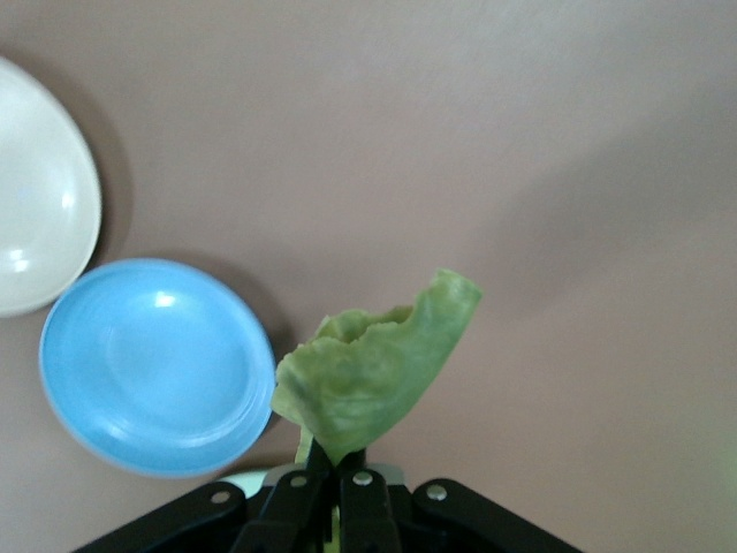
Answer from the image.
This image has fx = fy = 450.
Looking at this photo, what's the depth of pixel column 540, row 270 in millimeters? A rough figure will do. Spell it out.
=> three hundred sixty-six millimetres
Depth-wise, which is further back, the lettuce or pixel column 609, row 514? Answer 'null' if you can't see it.
=> pixel column 609, row 514
